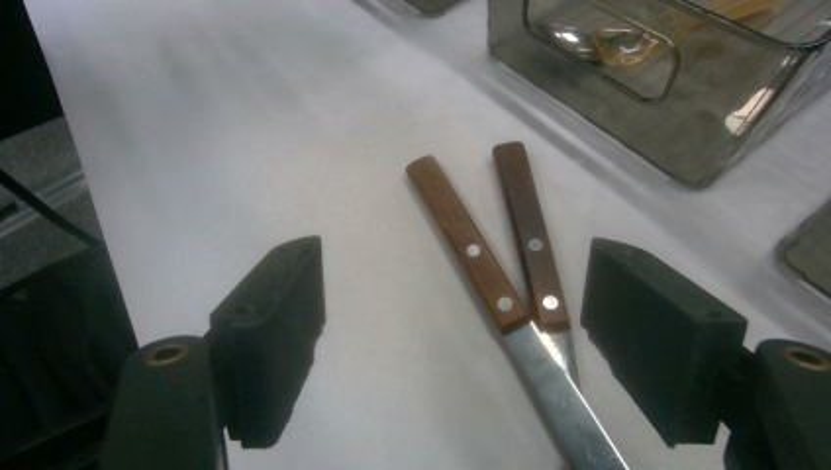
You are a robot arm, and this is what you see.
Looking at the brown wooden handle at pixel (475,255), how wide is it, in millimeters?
Approx. 14 mm

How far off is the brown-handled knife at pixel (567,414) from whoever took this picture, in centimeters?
Approx. 14.9 cm

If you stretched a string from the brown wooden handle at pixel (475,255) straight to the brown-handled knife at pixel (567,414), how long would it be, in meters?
Approx. 0.070 m

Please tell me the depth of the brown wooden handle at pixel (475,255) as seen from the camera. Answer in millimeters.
Approx. 182 mm

